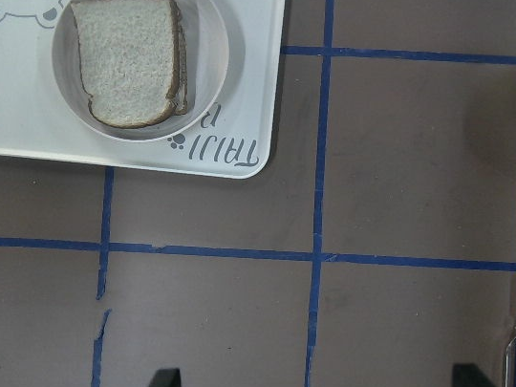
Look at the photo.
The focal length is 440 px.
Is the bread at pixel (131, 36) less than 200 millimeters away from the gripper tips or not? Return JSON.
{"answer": false}
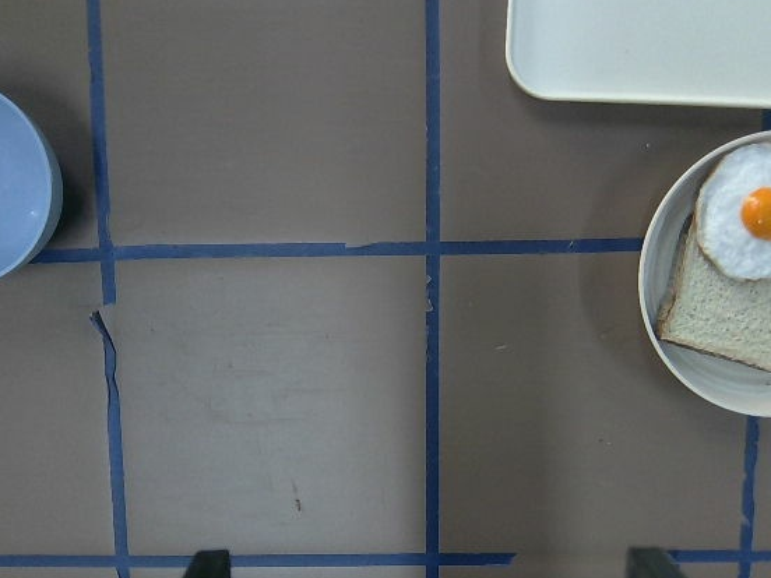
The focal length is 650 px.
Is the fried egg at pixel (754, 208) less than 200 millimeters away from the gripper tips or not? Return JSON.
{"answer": false}
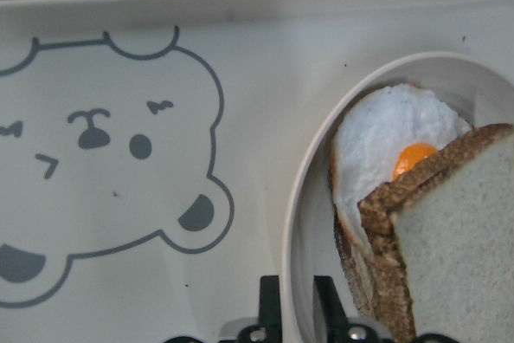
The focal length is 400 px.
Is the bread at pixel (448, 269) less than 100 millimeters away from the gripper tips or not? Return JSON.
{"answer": true}
